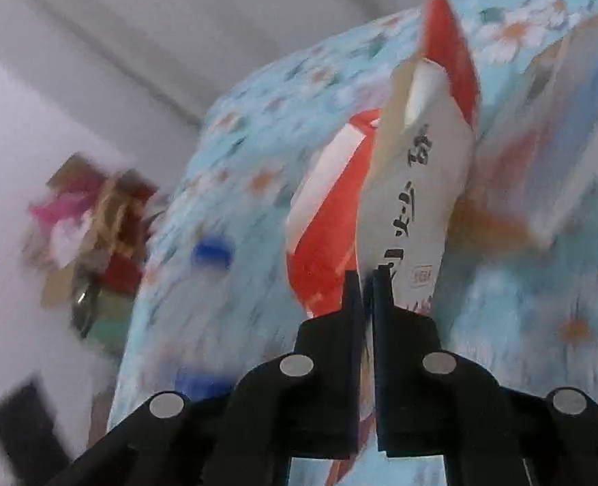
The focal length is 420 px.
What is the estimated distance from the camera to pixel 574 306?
7.21 inches

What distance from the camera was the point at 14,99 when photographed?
1.030 m

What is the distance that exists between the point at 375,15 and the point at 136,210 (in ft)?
3.140

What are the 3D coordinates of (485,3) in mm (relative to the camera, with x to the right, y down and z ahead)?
(163, -212, 304)

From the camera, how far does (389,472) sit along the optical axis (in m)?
0.215

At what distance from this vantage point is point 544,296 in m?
0.197

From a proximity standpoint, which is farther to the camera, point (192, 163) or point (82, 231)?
point (82, 231)

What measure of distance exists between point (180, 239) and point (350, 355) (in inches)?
16.20

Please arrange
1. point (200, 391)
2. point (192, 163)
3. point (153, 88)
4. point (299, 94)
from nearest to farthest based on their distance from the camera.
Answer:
point (200, 391), point (299, 94), point (192, 163), point (153, 88)

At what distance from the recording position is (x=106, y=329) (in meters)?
1.304

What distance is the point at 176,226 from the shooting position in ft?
1.614

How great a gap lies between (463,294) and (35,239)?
5.287ft

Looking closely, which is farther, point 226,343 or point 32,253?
point 32,253

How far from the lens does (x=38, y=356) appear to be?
1383 mm

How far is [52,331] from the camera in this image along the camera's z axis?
144.5cm

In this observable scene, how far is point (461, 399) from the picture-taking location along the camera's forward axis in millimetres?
69

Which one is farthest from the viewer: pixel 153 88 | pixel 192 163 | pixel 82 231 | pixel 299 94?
pixel 153 88

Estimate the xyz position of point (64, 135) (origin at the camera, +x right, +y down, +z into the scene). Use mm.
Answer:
(-773, -312, 1180)

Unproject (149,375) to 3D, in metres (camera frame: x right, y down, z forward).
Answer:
(-0.157, 0.140, 0.405)

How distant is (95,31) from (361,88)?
1190mm

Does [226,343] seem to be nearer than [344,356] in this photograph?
No

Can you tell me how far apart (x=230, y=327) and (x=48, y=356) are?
1.477 m

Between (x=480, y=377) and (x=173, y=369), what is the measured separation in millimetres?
360
